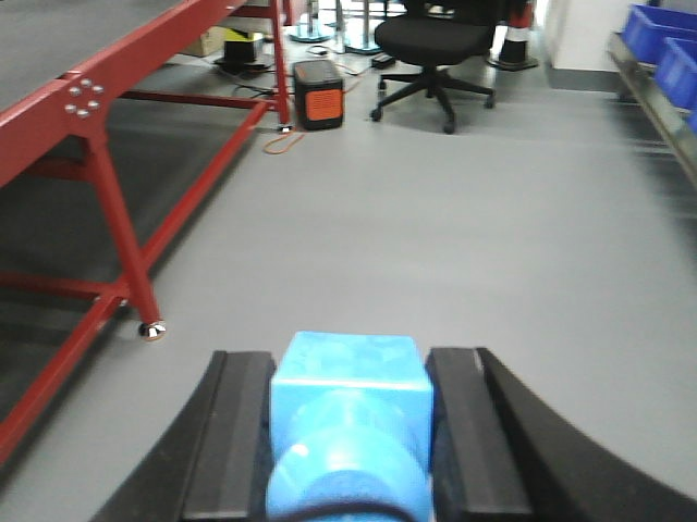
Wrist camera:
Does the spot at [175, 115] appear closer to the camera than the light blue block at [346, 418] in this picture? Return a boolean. False
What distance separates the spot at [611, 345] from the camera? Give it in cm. That's 155 cm.
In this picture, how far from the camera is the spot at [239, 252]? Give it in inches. 74 in, roughly.
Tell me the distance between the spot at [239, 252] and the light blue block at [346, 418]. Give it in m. My estimate is 1.83 m.
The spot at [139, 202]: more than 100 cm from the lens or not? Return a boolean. True
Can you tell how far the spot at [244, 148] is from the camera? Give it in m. I'd estimate 2.48 m.
